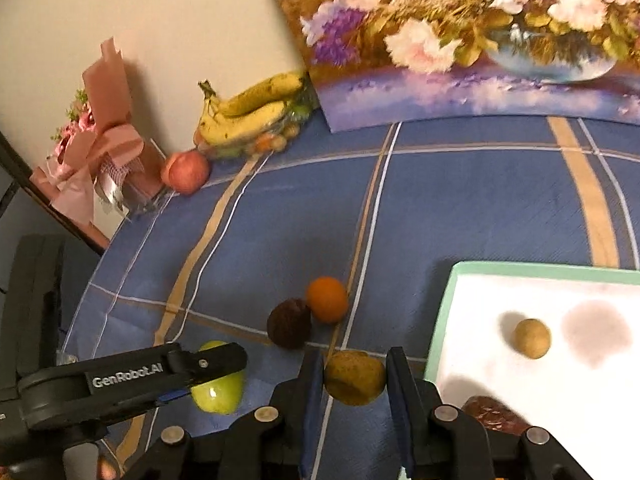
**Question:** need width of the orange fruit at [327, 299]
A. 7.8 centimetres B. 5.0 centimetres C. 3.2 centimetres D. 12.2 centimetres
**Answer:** C

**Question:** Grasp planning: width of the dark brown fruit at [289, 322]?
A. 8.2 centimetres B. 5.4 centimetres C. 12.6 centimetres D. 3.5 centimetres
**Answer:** D

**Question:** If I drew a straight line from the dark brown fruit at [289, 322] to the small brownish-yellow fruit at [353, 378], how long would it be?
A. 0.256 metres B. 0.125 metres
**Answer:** B

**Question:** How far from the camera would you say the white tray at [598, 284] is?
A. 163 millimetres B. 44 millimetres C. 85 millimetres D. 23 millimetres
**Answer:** A

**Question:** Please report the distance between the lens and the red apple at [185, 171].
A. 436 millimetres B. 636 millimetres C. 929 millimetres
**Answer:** A

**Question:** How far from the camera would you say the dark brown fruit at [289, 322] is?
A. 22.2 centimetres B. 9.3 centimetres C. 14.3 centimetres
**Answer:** A

